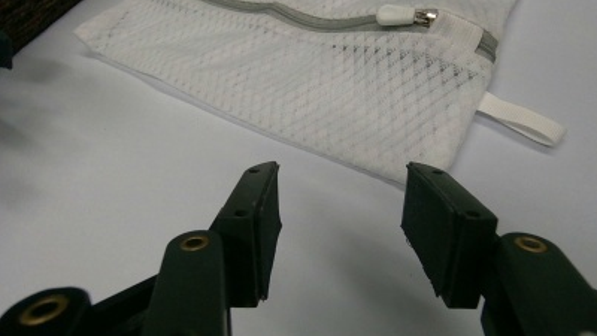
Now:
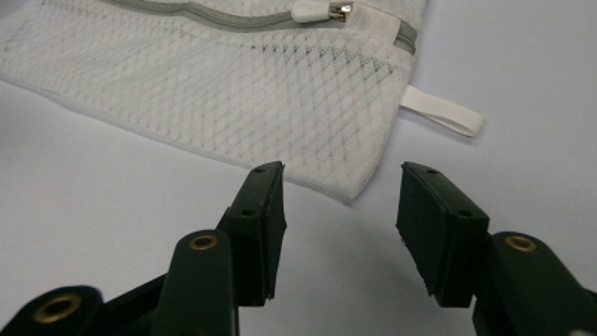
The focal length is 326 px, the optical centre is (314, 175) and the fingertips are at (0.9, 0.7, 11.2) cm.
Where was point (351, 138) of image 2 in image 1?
[427, 136]
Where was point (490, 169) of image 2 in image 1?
[567, 179]
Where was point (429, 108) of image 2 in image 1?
[506, 115]
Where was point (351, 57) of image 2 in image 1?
[431, 61]
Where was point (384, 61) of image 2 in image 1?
[464, 67]
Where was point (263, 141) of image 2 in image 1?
[340, 132]
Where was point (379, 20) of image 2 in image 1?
[463, 28]
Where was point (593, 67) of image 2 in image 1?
out of view
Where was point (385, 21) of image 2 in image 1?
[468, 29]
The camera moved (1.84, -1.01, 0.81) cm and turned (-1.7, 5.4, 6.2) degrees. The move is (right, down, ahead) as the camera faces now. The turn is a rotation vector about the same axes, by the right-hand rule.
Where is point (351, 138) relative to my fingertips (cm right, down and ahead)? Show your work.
Match in image 1: (427, 136)
Lens distortion: small
Corrected for the turn = (427, 136) rotated by (1.7, -5.4, -6.2) degrees = (389, 117)
Disparity in x = 389 - 351 = 38 px
Pixels from centre = 389 - 314 = 75 px
Depth = (focal length * move right - pixels from centre * move ahead) / disparity = (326 * 1.84 - 75 * 0.81) / 38 = (599.84 - 60.75) / 38 = 539.09 / 38 = 14.2 cm
Right of the camera = (x - centre x) * depth / focal length = (351 - 314) * 14.2 / 326 = 1.6 cm
Down from the camera = (y - centre y) * depth / focal length = (138 - 175) * 14.2 / 326 = -1.6 cm
From the fingertips = (right, down, depth) - fingertips = (1.6, -1.6, 14.2) - (0.9, 0.7, 11.2) = (0.7, -2.3, 3.0) cm
Would closing now pinch that exact spot? no
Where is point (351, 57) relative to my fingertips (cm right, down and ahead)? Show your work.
Match in image 1: (431, 61)
Lens distortion: small
Corrected for the turn = (431, 61) rotated by (1.7, -5.4, -6.2) degrees = (385, 43)
Disparity in x = 385 - 351 = 34 px
Pixels from centre = 385 - 314 = 71 px
Depth = (focal length * move right - pixels from centre * move ahead) / disparity = (326 * 1.84 - 71 * 0.81) / 34 = (599.84 - 57.51) / 34 = 542.33 / 34 = 16.0 cm
Right of the camera = (x - centre x) * depth / focal length = (351 - 314) * 16.0 / 326 = 1.8 cm
Down from the camera = (y - centre y) * depth / focal length = (57 - 175) * 16.0 / 326 = -5.8 cm
From the fingertips = (right, down, depth) - fingertips = (1.8, -5.8, 16.0) - (0.9, 0.7, 11.2) = (0.9, -6.5, 4.8) cm
Would closing now pinch that exact spot? no
